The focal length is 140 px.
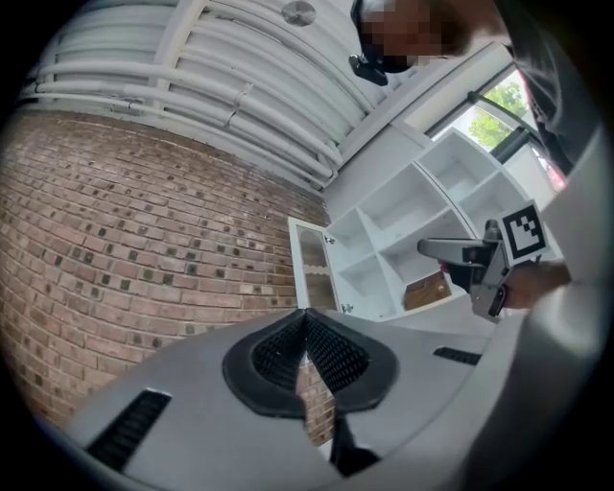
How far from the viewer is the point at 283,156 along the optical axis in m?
1.122

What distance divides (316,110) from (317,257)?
1.357 meters

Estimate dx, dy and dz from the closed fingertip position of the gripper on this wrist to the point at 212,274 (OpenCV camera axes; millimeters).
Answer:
(-396, 88, 425)

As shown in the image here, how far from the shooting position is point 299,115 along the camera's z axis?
111.2 cm

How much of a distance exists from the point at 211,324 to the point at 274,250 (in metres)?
0.488

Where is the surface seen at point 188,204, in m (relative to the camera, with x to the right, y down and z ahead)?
(-0.584, -0.181, 0.596)

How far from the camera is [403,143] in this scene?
96.1cm

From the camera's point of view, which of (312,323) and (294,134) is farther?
(294,134)

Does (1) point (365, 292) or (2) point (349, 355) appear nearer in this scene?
(2) point (349, 355)

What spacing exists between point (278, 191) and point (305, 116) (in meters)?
0.805

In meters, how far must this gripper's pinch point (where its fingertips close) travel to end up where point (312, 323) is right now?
0.017

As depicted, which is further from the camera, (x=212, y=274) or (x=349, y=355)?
(x=212, y=274)

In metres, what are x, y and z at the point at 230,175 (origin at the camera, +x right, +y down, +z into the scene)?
(-0.513, -0.448, 0.880)

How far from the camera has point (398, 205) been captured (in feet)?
2.806

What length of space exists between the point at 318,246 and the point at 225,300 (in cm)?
57.2

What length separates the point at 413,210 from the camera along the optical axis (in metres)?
0.777

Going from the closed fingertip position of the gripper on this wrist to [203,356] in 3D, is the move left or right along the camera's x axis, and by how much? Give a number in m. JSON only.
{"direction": "left", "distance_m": 0.054}

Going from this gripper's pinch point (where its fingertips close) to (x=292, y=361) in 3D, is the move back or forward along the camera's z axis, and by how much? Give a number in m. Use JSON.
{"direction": "back", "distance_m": 0.027}

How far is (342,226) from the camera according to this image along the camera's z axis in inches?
38.77

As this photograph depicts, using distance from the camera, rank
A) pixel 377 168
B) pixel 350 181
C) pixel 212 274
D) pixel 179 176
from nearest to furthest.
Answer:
pixel 212 274
pixel 179 176
pixel 377 168
pixel 350 181

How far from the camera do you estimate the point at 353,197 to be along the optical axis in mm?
1313

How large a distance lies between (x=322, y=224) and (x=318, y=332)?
1246mm

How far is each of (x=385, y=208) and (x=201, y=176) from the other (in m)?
1.183

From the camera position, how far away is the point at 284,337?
0.079 m

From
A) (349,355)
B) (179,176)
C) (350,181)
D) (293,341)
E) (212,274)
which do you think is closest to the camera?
(349,355)

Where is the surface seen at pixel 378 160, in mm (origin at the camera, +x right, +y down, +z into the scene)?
(679, -748, 1158)

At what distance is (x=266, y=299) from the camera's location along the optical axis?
0.636m
